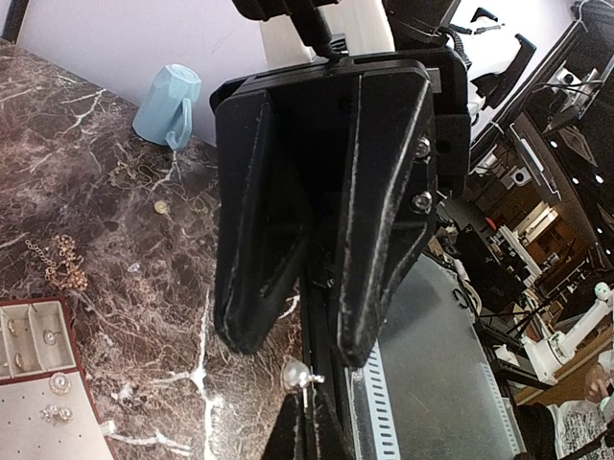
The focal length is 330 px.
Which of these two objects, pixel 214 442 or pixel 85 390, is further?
pixel 214 442

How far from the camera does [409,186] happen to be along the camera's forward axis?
0.110m

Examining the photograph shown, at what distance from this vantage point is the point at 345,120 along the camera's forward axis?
0.355ft

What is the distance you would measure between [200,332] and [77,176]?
228mm

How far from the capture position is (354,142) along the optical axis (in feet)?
0.272

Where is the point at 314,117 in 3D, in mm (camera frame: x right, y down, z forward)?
(5, -40, 110)

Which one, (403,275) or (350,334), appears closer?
(350,334)

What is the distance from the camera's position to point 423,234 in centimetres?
11.0

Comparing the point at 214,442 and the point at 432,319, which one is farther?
the point at 432,319

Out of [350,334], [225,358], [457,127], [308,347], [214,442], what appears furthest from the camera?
[308,347]

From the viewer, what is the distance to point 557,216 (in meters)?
4.231

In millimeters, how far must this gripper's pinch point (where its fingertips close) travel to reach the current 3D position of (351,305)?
49

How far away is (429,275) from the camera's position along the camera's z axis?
731 mm

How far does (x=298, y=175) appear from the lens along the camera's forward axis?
0.132 meters

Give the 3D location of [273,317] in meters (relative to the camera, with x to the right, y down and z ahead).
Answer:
(-0.007, 0.026, 0.097)

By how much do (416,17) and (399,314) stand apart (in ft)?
1.547

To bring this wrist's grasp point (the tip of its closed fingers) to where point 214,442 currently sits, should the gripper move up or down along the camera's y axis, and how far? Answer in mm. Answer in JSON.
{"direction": "down", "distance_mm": 113}

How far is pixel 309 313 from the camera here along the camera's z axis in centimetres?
39.8

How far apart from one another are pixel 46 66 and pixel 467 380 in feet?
3.096

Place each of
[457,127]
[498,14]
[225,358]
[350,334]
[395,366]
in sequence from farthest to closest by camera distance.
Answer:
[498,14] > [395,366] > [225,358] > [457,127] > [350,334]

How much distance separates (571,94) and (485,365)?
62.4 cm

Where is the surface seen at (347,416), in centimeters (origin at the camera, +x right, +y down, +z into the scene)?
(5.2, 19.6, 30.9)

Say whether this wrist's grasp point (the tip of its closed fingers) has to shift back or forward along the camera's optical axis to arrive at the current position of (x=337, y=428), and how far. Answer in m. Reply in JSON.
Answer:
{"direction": "back", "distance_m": 0.023}

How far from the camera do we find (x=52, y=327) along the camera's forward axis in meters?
0.195

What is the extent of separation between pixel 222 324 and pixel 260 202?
0.114 feet

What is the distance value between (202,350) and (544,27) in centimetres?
84.6

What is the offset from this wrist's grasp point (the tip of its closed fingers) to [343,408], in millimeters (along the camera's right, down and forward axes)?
(46, 136, 223)
